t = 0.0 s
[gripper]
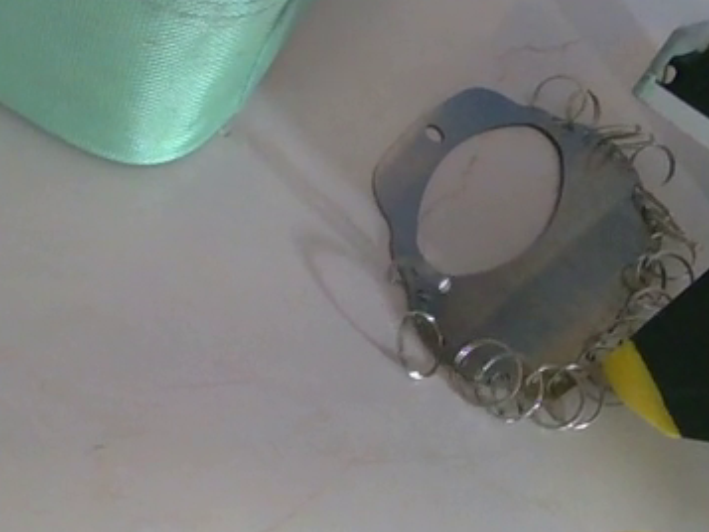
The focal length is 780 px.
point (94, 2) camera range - 198 mm
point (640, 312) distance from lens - 342 mm
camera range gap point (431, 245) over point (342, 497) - 70 mm
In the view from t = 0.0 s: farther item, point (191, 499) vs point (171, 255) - point (171, 255)
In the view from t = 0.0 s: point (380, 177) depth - 308 mm
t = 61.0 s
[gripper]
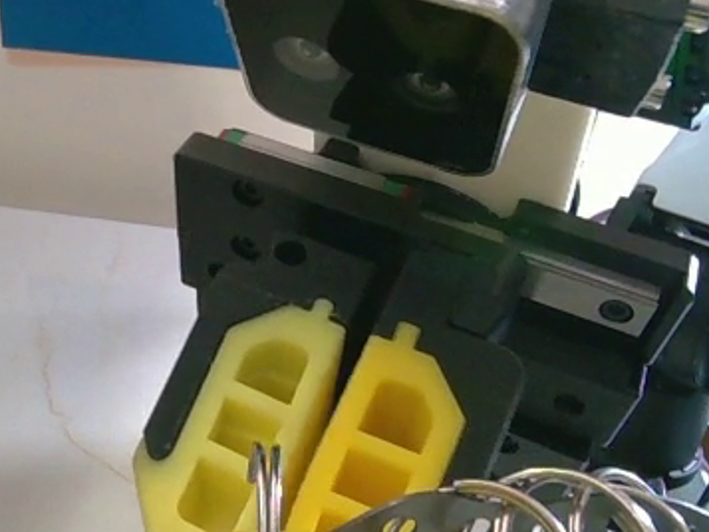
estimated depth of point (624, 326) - 153 mm
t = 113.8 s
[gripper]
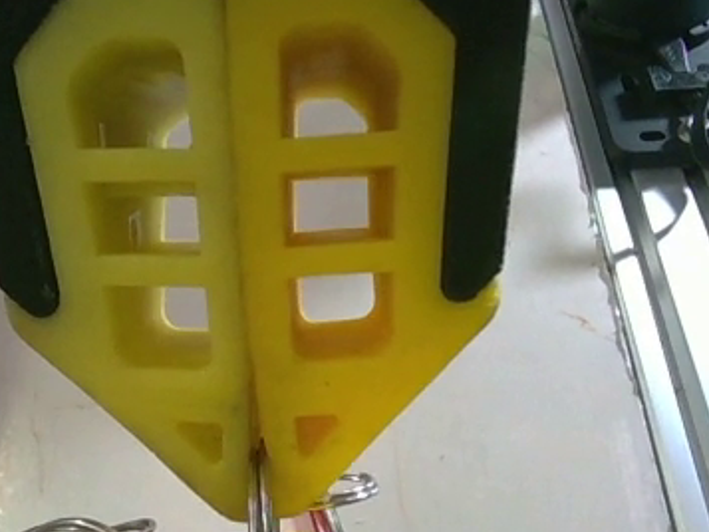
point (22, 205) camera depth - 73 mm
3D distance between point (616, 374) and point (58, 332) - 255 mm
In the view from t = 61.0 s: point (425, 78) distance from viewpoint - 108 mm
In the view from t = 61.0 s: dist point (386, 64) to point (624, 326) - 75 mm
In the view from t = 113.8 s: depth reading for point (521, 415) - 288 mm
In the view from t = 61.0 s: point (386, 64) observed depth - 108 mm
